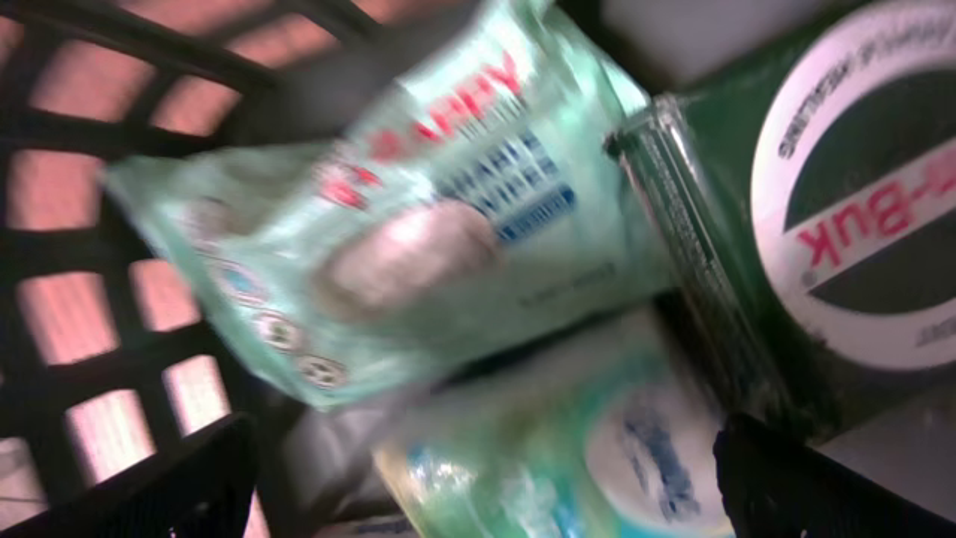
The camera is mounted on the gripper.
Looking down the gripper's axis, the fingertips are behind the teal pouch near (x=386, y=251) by 2cm.
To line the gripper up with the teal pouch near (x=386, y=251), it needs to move 2cm left.
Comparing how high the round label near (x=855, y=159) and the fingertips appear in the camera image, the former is higher.
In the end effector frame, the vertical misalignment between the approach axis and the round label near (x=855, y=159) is 5cm up.
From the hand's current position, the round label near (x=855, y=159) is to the right.
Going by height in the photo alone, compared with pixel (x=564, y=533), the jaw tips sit higher.
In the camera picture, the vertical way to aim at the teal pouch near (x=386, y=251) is up.
